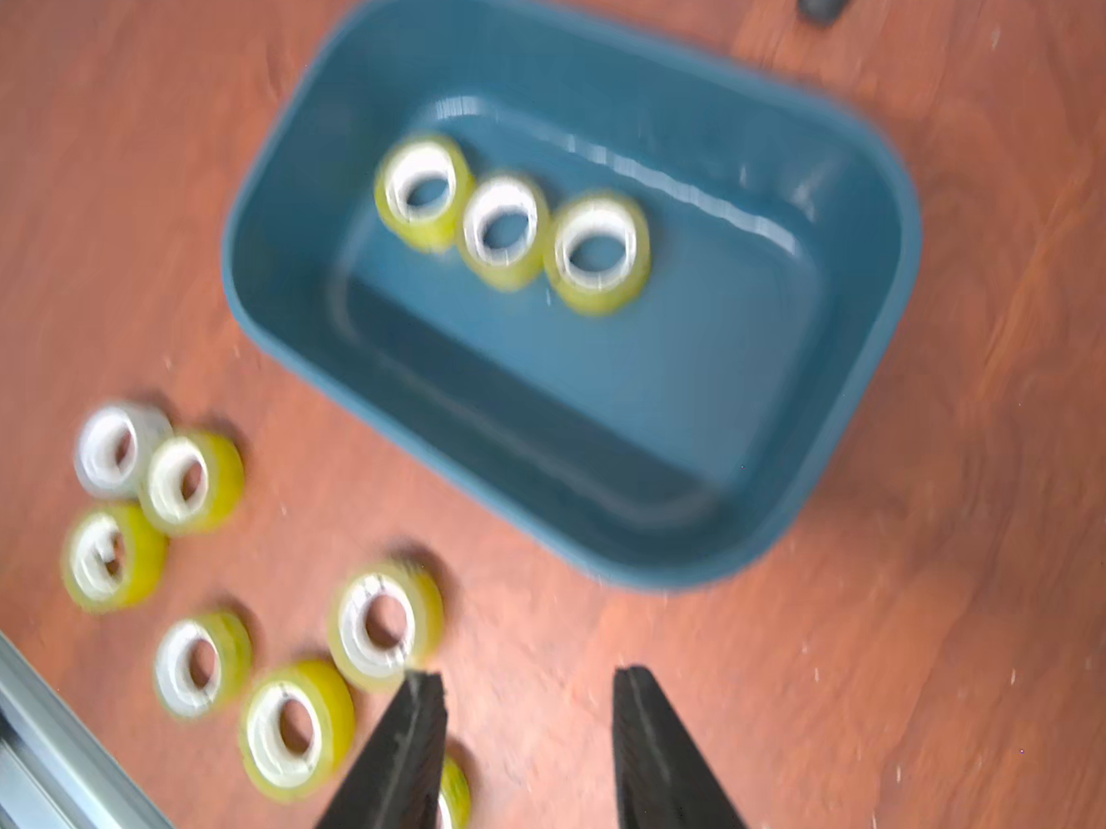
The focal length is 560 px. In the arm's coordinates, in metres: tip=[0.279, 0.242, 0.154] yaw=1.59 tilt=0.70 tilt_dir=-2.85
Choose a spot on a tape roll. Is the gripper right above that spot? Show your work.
Tape roll: pixel (428, 160)
Where the gripper would land: (620, 595)
Error right in the image ≈ -0.088 m
Error up in the image ≈ 0.189 m
Image right, in the arm's axes = (cos(yaw), sin(yaw)) = (cos(1.59), sin(1.59)) = (-0.019, 1.000)
Image up, in the arm's axes = (-sin(yaw), cos(yaw)) = (-1.000, -0.019)
Move = error right · image right + error up · image up = -0.088 · (-0.019, 1.000) + 0.189 · (-1.000, -0.019) = (-0.187, -0.092) m
New position = tip + move = (0.279, 0.242) + (-0.187, -0.092) = (0.092, 0.150) m
Distance to move = √((-0.187)² + (-0.092)²) = 0.208 m
Lined up (within 0.02 m)? 0.208 ≥ 0.02, so no
